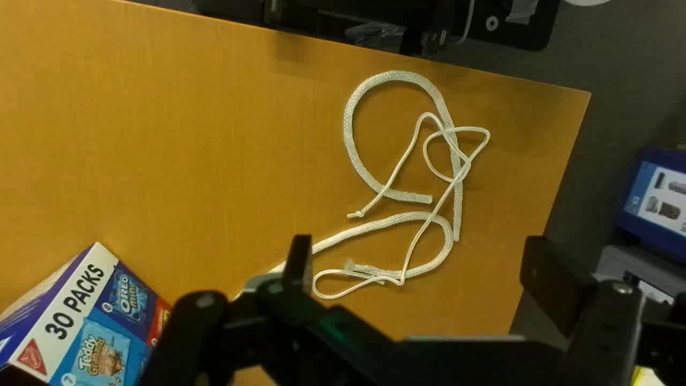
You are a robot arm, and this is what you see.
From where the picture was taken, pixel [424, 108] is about 61.1 cm away.
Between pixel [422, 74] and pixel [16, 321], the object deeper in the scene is pixel [422, 74].
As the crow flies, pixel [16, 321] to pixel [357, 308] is 47.5 cm.
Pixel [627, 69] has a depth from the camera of 158.6 cm.
